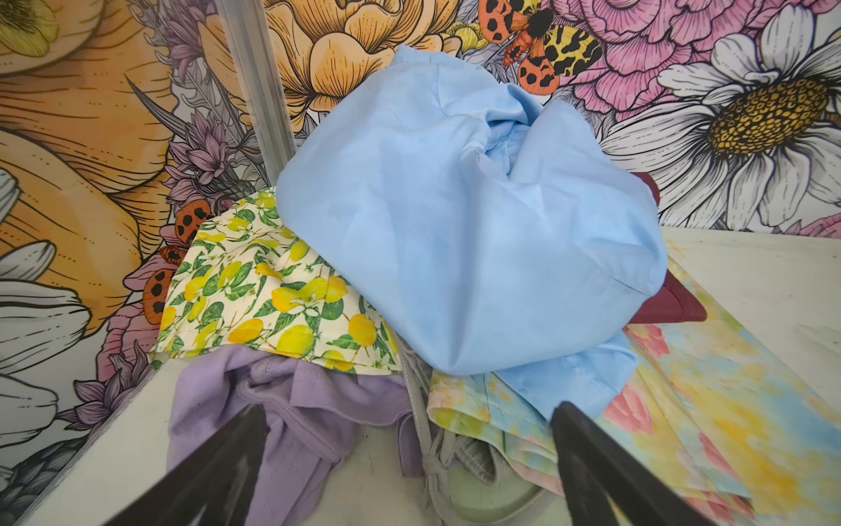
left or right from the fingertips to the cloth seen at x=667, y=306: right
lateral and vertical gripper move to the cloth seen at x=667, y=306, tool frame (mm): right 205, down 51
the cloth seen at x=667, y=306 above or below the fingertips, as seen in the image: above
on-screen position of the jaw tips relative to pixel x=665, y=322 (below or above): below
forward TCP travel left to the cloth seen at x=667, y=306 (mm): 126
